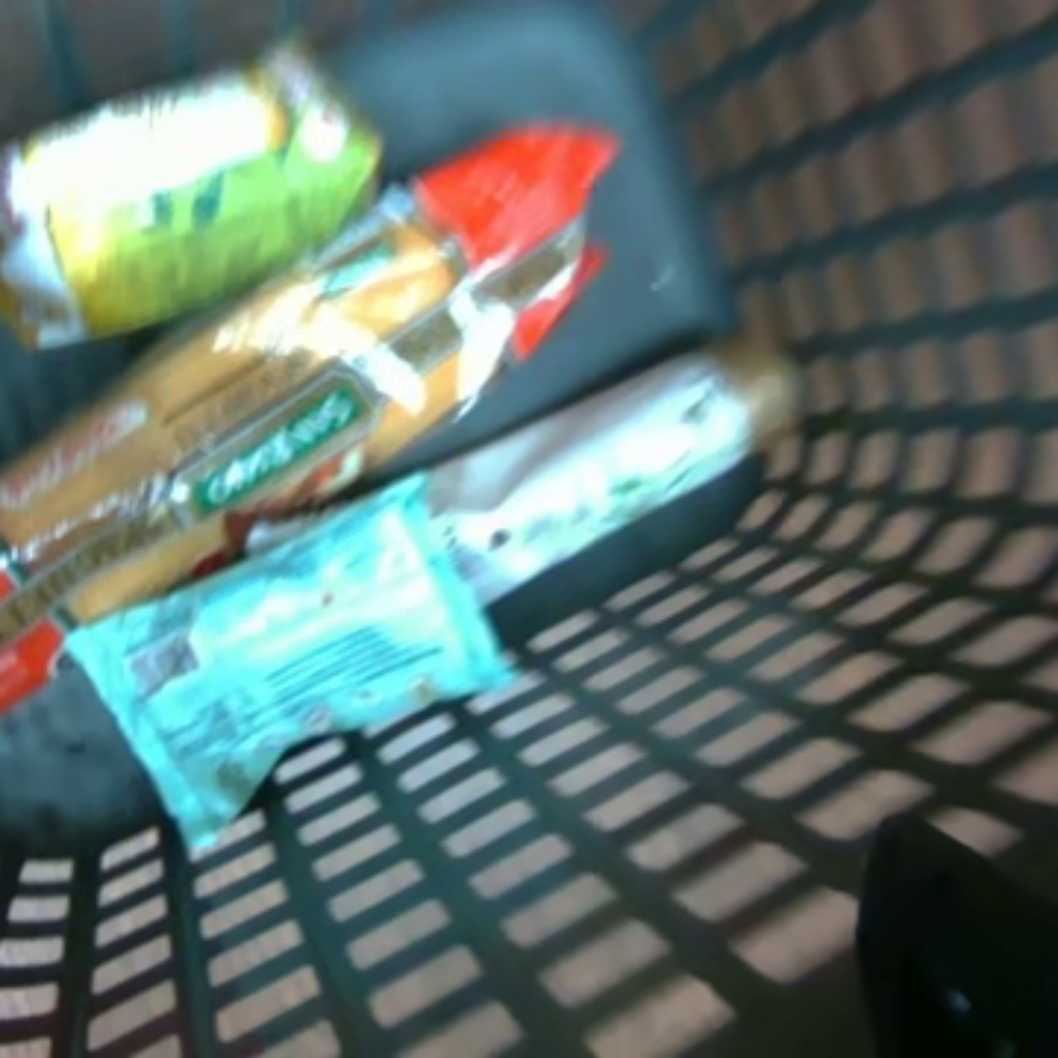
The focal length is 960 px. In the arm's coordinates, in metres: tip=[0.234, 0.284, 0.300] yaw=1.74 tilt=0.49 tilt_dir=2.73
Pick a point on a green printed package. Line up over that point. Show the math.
Green printed package: pixel (310, 645)
Where the gripper would land: (207, 597)
Offset right in the picture ≈ 0.033 m
Offset up in the picture ≈ -0.017 m
Picture right, in the arm's axes = (cos(yaw), sin(yaw)) = (cos(1.74), sin(1.74)) = (-0.168, 0.986)
Picture up, in the arm's axes = (-sin(yaw), cos(yaw)) = (-0.986, -0.168)
Move = offset right × picture right + offset up × picture up = 0.033 × (-0.168, 0.986) + (-0.017) × (-0.986, -0.168) = (0.011, 0.035) m
Target = tip + move = (0.234, 0.284) + (0.011, 0.035) = (0.245, 0.319) m
Distance to move = √(0.011² + 0.035²) = 0.037 m
Already lined up (within 0.02 m)? 0.037 ≥ 0.02, so no
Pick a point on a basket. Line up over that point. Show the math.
Basket: pixel (977, 621)
Where the gripper would land: (207, 597)
Offset right in the picture ≈ 0.208 m
Offset up in the picture ≈ 0.000 m
Picture right, in the arm's axes = (cos(yaw), sin(yaw)) = (cos(1.74), sin(1.74)) = (-0.168, 0.986)
Picture up, in the arm's axes = (-sin(yaw), cos(yaw)) = (-0.986, -0.168)
Move = offset right × picture right + offset up × picture up = 0.208 × (-0.168, 0.986) + 0.000 × (-0.986, -0.168) = (-0.035, 0.205) m
Target = tip + move = (0.234, 0.284) + (-0.035, 0.205) = (0.199, 0.489) m
Distance to move = √((-0.035)² + 0.205²) = 0.208 m
Already lined up (within 0.02 m)? 0.208 ≥ 0.02, so no
